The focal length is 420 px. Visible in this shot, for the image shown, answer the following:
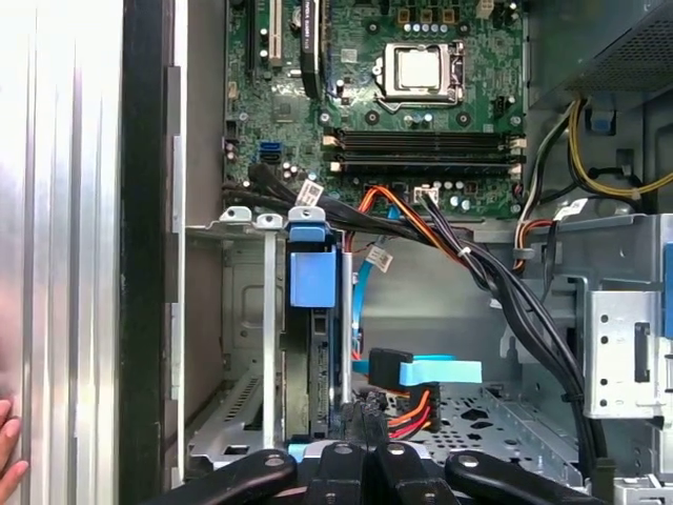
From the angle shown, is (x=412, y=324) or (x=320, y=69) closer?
(x=320, y=69)

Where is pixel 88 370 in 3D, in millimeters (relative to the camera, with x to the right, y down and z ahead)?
(-215, 99, 358)

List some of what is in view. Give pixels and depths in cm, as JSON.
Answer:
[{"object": "disk", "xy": [313, 364], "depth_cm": 20.7}]

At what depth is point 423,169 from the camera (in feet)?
1.068

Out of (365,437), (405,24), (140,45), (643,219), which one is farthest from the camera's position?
(405,24)

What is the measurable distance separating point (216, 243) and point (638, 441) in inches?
11.64

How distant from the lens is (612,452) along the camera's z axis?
230mm

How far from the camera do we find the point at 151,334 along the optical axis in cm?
18.4

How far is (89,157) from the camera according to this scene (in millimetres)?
358

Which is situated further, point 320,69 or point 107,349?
point 107,349

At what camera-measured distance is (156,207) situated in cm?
18.3

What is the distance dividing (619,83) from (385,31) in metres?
0.183

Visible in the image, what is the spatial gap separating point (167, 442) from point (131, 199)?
0.111 meters

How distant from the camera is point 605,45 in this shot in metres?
0.252

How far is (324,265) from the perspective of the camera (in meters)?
0.202

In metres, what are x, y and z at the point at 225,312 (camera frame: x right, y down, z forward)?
(-0.095, 0.047, 0.354)

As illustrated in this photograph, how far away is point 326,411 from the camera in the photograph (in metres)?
0.208

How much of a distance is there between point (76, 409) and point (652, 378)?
418 millimetres
